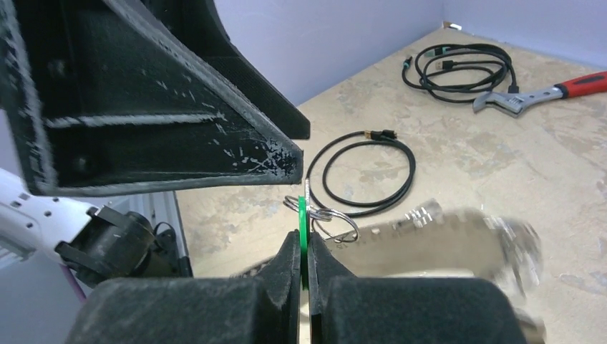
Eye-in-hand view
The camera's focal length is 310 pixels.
> Report the point-to-point distance between the surface at (x=83, y=186) and the surface at (x=424, y=120). In centimetres, please.
51.6 centimetres
> What's the distance to the surface at (x=181, y=176) from the camera position? In centimetres, please.
11.0 centimetres
> farther from camera: the surface at (x=451, y=132) or the surface at (x=74, y=268)?
the surface at (x=451, y=132)
> From the camera, how far is the surface at (x=83, y=186)? In centimetres, please.
10.3 centimetres
> Need depth of the surface at (x=589, y=314) from the camera. In centimetres, please.
28.4 centimetres
> the depth at the surface at (x=425, y=211)? In centimetres, please.
39.9 centimetres
